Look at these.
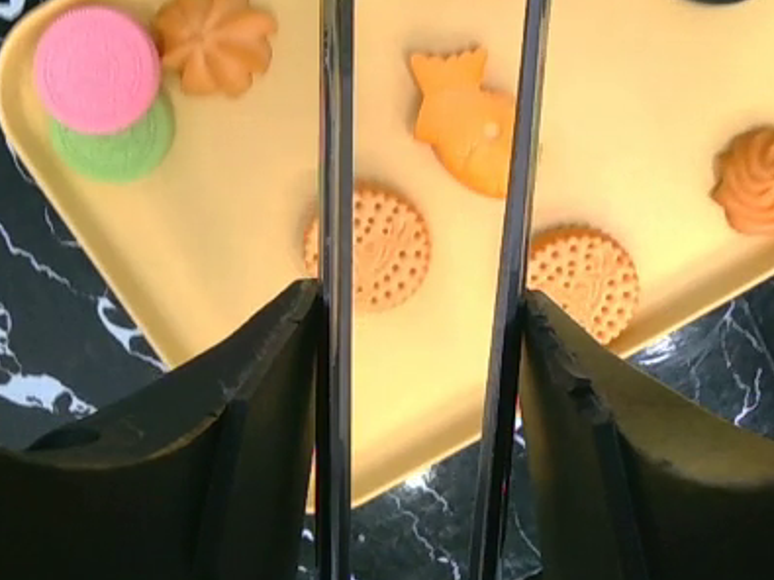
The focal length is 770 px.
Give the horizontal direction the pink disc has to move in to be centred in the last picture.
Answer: Right.
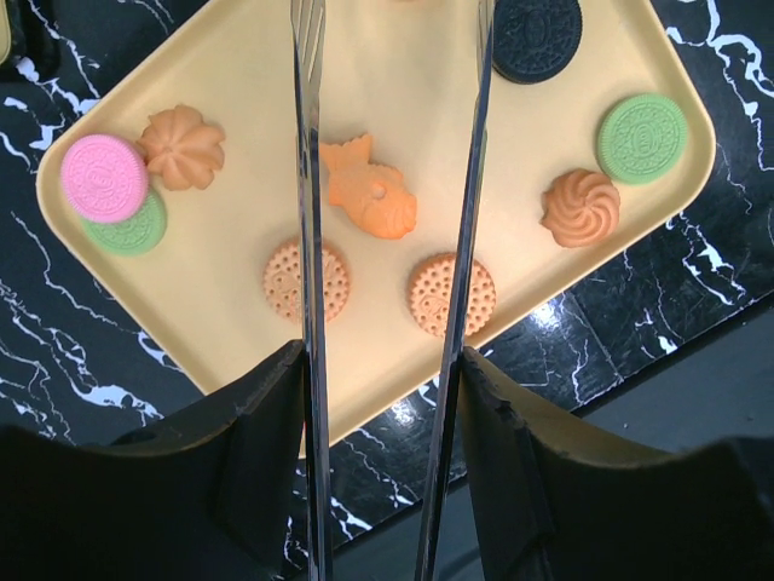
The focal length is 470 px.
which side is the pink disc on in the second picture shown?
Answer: Left.
